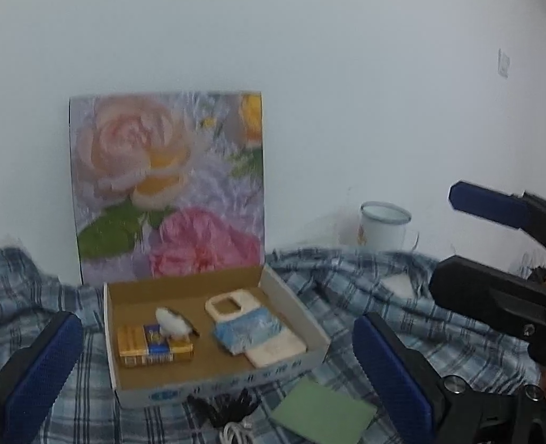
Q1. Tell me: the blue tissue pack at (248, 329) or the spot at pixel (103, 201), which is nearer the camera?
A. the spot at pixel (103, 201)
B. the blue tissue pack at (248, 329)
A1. B

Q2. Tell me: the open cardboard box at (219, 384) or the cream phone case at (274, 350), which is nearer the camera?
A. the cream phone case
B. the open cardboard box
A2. B

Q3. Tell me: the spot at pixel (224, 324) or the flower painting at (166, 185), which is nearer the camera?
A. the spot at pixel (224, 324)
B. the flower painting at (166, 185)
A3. A

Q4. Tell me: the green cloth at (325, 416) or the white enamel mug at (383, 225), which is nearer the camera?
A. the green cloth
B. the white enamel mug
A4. A

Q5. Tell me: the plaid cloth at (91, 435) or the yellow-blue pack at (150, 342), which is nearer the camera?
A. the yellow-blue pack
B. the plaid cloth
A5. B

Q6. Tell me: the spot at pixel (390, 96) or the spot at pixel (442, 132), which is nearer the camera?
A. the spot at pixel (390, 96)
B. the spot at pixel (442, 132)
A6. A

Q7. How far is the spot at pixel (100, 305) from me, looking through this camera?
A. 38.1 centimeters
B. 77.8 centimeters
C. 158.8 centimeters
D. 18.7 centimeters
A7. A

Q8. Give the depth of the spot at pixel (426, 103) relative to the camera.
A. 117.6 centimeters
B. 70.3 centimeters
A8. B

